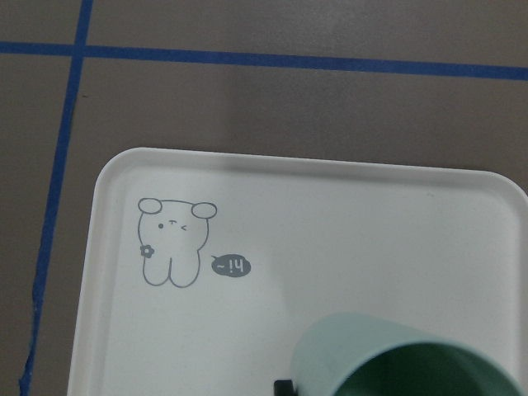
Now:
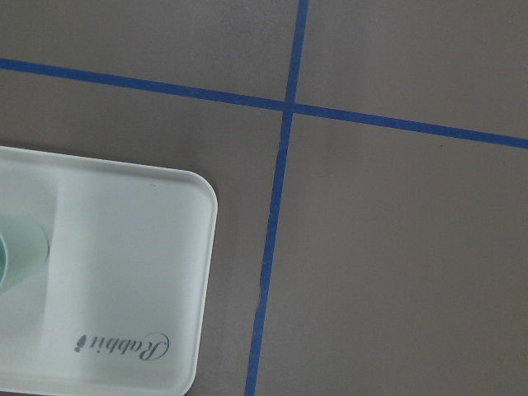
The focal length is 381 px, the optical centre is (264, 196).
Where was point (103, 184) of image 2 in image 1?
[363, 197]
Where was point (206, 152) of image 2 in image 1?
[497, 147]
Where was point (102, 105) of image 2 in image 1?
[352, 96]
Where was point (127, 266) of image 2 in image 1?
[406, 310]
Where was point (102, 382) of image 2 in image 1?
out of view
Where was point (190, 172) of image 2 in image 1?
[487, 174]
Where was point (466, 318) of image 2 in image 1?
out of view
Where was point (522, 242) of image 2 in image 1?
out of view
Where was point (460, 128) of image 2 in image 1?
out of view
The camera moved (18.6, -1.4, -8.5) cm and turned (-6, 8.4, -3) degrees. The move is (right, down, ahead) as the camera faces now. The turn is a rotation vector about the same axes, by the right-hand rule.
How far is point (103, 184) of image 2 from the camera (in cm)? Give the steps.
Same point in image 1: (363, 197)
Lens distortion: small
Without the rotation = (363, 197) rotated by (6, -8.4, 3) degrees = (306, 161)
Parallax in x = 306 − 103 = 203 px
Pixels from centre = 306 − 264 = 42 px
Depth = (focal length × move right − pixels from centre × move ahead) / parallax = (381 × 18.6 − 42 × (-8.5)) / 203 = (7086.6 − (-357)) / 203 = 7443.6 / 203 = 36.7 cm
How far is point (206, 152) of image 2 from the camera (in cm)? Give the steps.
Same point in image 1: (497, 147)
Lens distortion: small
Without the rotation = (497, 147) rotated by (6, -8.4, 3) degrees = (432, 121)
Parallax in x = 432 − 206 = 226 px
Pixels from centre = 432 − 264 = 168 px
Depth = (focal length × move right − pixels from centre × move ahead) / parallax = (381 × 18.6 − 168 × (-8.5)) / 226 = (7086.6 − (-1428)) / 226 = 8514.6 / 226 = 37.7 cm
